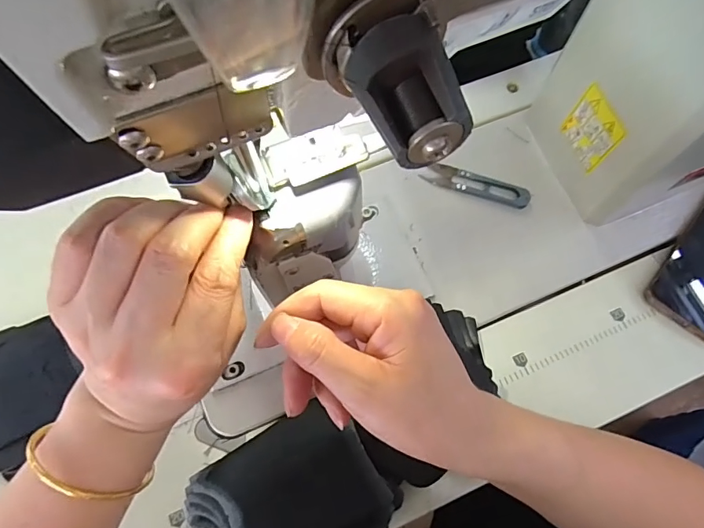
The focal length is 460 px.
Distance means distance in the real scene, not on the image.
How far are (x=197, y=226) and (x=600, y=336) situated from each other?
341 millimetres

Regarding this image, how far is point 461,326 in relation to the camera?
38.3 cm

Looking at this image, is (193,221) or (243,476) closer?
(193,221)

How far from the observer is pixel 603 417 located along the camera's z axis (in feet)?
1.16

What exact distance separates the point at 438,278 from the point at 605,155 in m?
0.17

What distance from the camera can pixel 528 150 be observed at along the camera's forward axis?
1.456 feet

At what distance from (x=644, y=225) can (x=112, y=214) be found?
432 mm

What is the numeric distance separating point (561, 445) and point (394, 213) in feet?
0.82

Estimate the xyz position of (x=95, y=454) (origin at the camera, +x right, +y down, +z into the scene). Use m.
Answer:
(-0.124, 0.093, 0.229)

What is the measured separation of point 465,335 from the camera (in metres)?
0.38

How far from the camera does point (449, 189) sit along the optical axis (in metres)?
0.43

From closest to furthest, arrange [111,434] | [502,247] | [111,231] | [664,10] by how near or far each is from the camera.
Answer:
[111,231] → [111,434] → [664,10] → [502,247]

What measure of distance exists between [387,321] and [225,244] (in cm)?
8.0

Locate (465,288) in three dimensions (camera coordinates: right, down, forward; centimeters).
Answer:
(10.1, 2.2, 40.1)

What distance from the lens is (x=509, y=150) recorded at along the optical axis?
447mm

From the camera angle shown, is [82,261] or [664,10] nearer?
[82,261]

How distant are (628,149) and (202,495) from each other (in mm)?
400

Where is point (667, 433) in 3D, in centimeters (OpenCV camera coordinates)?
(75.8, 40.5, 101.4)

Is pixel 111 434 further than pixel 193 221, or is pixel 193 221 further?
pixel 111 434

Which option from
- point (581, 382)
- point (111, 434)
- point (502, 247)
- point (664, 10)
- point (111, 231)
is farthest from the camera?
point (502, 247)

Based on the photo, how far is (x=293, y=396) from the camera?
234 millimetres

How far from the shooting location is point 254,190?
0.768 ft

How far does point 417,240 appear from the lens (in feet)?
1.36
